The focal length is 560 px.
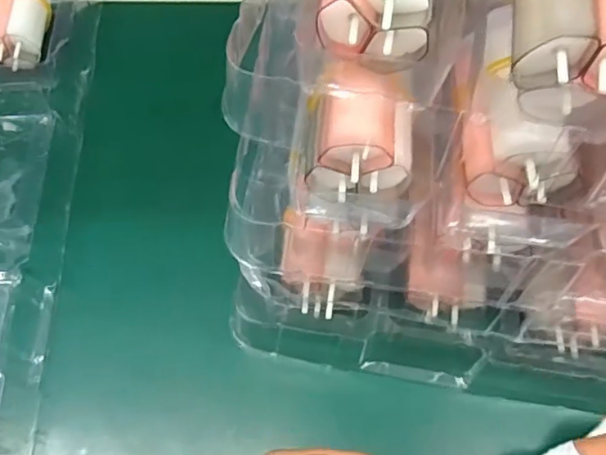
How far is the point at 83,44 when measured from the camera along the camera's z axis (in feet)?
1.07

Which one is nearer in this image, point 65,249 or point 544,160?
point 544,160

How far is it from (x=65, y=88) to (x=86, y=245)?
0.332 feet

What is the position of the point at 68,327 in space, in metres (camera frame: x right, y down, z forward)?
(-0.109, 0.047, 0.248)

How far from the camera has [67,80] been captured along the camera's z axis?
0.31m

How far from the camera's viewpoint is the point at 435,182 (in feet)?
0.71

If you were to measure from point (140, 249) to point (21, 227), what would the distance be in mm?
60

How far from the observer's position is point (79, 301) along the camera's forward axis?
10.02 inches

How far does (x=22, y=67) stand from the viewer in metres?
0.30

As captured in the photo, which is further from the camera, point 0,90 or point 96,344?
point 0,90

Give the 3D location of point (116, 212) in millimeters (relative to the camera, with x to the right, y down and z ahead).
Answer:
(-98, -8, 281)

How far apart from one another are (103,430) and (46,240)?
0.321ft

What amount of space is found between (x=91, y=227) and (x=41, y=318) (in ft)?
0.17

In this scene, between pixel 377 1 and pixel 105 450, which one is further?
pixel 105 450

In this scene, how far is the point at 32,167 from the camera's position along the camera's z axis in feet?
0.93

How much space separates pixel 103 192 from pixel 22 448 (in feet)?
0.42

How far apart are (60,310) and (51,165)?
0.272ft

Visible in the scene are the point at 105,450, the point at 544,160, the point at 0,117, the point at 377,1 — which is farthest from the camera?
the point at 0,117

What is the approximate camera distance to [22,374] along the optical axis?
23.3 centimetres

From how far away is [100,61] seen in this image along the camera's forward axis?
32.2cm

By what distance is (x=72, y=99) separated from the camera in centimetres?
30.5

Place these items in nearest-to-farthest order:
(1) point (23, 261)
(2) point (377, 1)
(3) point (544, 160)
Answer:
1. (2) point (377, 1)
2. (3) point (544, 160)
3. (1) point (23, 261)

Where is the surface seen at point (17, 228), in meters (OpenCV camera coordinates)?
(-0.143, 0.001, 0.263)
